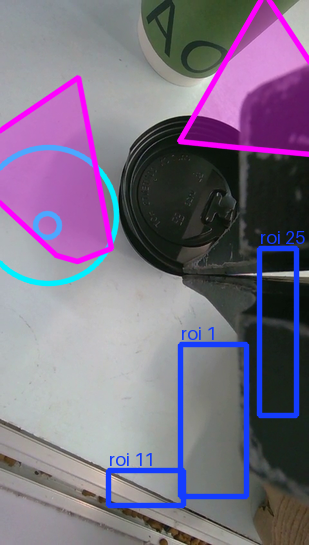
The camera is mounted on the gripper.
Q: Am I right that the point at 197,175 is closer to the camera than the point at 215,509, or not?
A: Yep
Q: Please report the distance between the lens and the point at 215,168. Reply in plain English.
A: Along the camera's viewing axis, the point at 215,168 is 0.170 m out.
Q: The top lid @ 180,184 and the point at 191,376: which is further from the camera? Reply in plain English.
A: Looking at the top lid @ 180,184 and the point at 191,376, the one further back is the point at 191,376.
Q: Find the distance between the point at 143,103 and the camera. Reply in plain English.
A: The scene depth at the point at 143,103 is 0.187 m.
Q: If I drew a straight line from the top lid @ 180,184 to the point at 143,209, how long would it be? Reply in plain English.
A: The distance from the top lid @ 180,184 to the point at 143,209 is 0.028 m.
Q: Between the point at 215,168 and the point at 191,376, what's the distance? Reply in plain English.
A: From the point at 215,168 to the point at 191,376 it is 0.146 m.
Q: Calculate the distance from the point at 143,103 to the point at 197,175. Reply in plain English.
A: The point at 143,103 and the point at 197,175 sit about 0.068 m from each other.
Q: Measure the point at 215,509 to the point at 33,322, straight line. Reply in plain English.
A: The segment joining the point at 215,509 and the point at 33,322 has a length of 0.205 m.
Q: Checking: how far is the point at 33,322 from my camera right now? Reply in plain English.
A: Along the camera's viewing axis, the point at 33,322 is 0.161 m out.
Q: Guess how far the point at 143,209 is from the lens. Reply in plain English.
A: The distance from the camera to the point at 143,209 comes out to 0.158 m.
